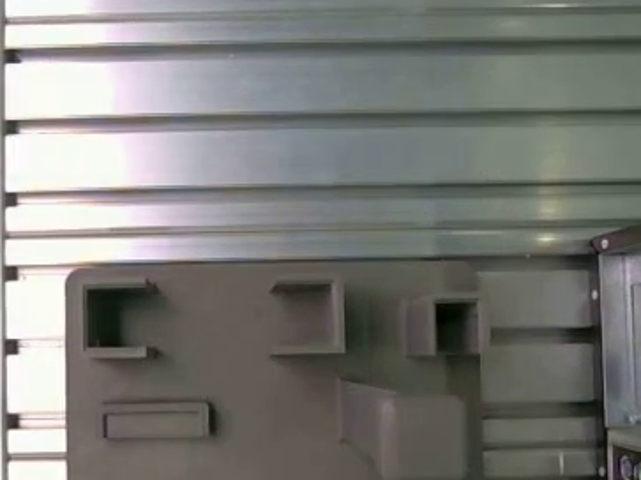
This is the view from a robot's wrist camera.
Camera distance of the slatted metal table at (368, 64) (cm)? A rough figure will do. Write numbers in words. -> Forty centimetres
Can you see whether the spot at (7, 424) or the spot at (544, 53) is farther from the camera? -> The spot at (544, 53)
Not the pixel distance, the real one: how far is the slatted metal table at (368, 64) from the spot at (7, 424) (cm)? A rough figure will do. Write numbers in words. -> Twenty-eight centimetres
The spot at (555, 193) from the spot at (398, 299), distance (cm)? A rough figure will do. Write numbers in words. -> Eleven centimetres
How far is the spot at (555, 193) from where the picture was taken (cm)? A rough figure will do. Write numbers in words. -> Forty-one centimetres
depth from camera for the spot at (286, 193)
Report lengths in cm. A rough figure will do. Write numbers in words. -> Thirty-nine centimetres
